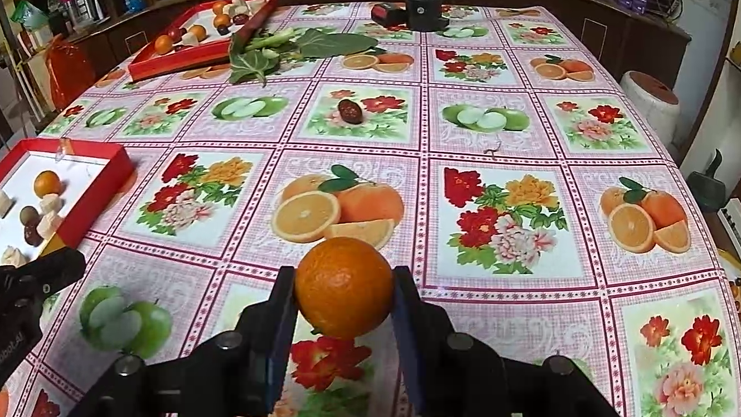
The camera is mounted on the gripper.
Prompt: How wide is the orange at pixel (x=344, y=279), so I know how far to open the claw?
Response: 3.1 cm.

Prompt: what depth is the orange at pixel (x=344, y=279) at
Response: 9.9 cm.

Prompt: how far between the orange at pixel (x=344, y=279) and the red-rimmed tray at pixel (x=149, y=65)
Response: 51.3 cm.

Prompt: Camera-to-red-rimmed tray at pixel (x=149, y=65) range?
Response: 45.1 cm.

